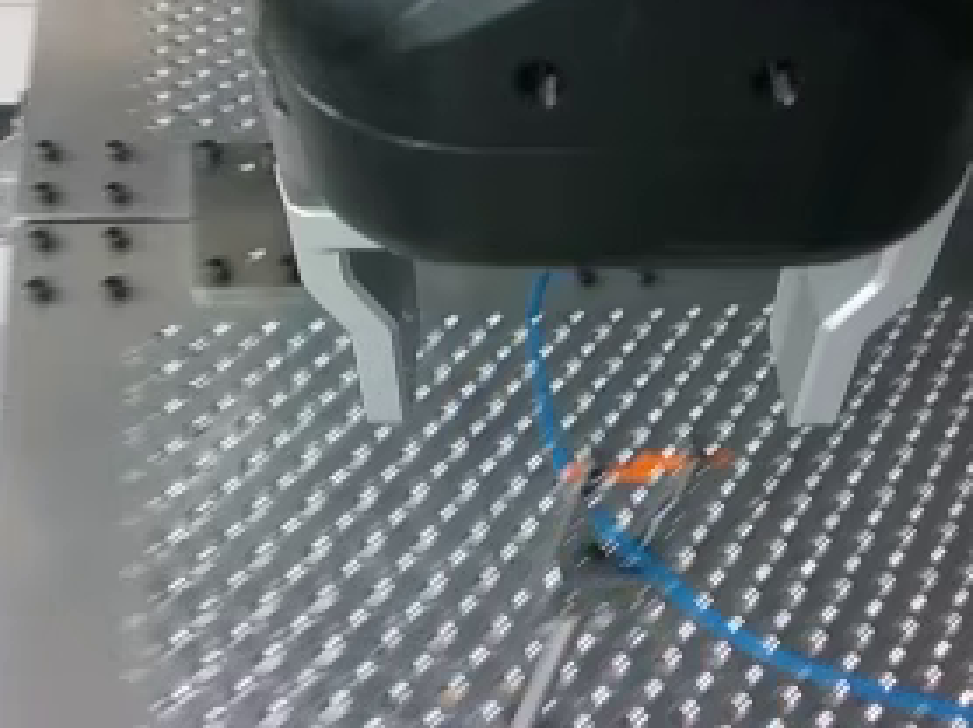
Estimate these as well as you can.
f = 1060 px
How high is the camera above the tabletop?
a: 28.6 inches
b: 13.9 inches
b
